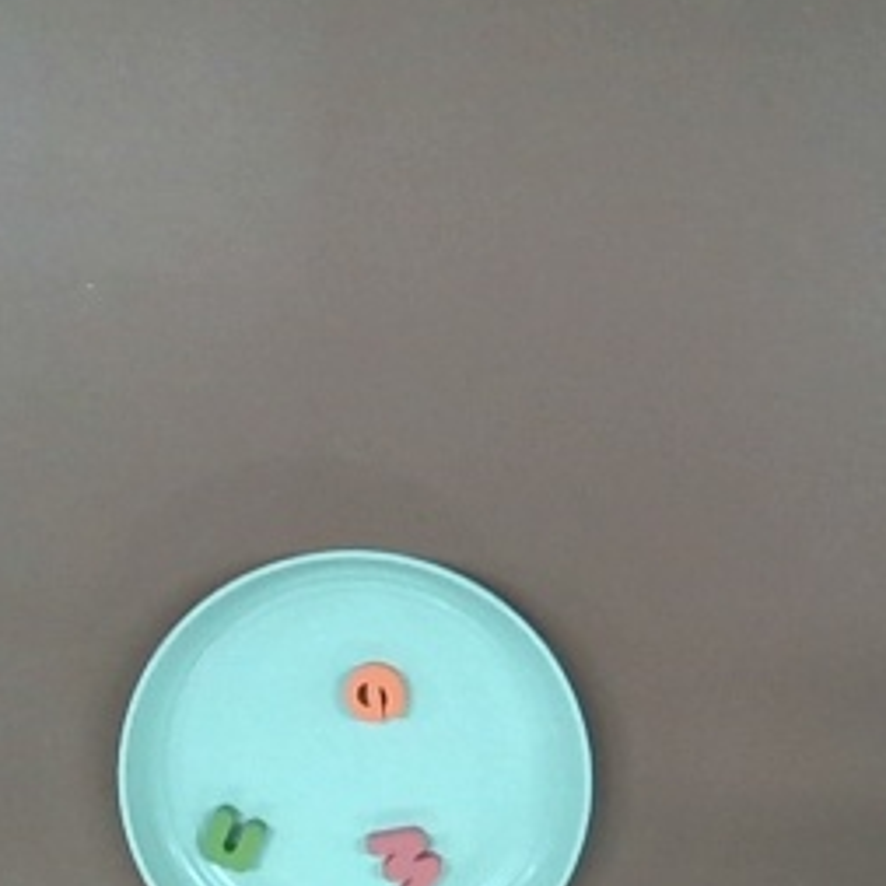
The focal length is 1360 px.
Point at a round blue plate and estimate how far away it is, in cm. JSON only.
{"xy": [239, 723], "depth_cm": 58.4}
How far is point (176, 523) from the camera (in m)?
0.580
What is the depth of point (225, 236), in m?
0.563
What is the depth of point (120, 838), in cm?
60.0
